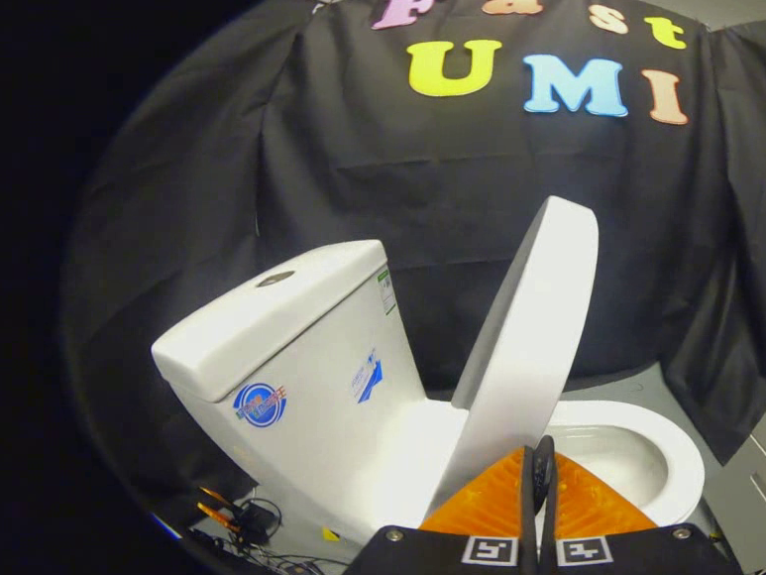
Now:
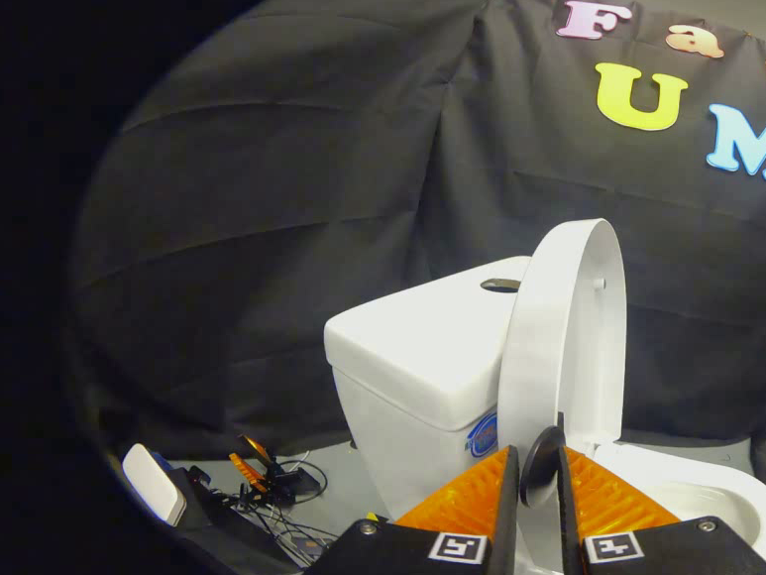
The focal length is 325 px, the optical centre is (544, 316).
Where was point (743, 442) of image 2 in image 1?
[652, 367]
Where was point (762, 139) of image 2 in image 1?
[582, 76]
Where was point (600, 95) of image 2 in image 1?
[412, 74]
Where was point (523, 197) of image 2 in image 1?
[351, 191]
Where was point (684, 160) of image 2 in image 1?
[503, 113]
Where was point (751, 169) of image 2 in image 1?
[573, 105]
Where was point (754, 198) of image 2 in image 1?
[581, 132]
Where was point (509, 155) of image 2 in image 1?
[329, 153]
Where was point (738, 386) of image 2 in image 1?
[620, 314]
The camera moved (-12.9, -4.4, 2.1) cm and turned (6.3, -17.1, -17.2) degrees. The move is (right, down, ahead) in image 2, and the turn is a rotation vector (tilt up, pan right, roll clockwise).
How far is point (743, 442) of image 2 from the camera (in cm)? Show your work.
Match in image 1: (652, 367)
Lens distortion: too large to triangulate
Depth ≈ 98.3 cm
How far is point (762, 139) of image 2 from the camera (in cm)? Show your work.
Match in image 1: (582, 76)
Lens distortion: too large to triangulate
Depth ≈ 79.0 cm
